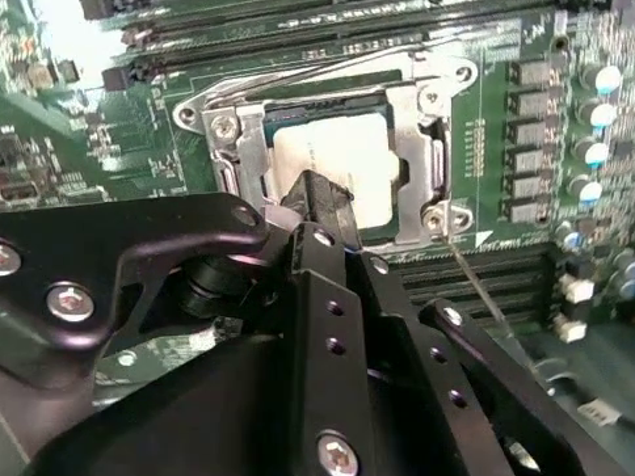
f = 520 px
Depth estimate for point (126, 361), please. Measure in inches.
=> The camera is 9.0 in from point (126, 361).
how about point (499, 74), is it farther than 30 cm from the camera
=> no
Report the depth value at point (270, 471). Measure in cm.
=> Roughly 6.3 cm from the viewpoint.
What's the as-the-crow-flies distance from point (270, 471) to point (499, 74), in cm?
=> Close to 15.9 cm.
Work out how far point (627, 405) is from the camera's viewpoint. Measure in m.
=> The depth is 0.203 m.
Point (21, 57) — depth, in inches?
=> About 6.4 in.
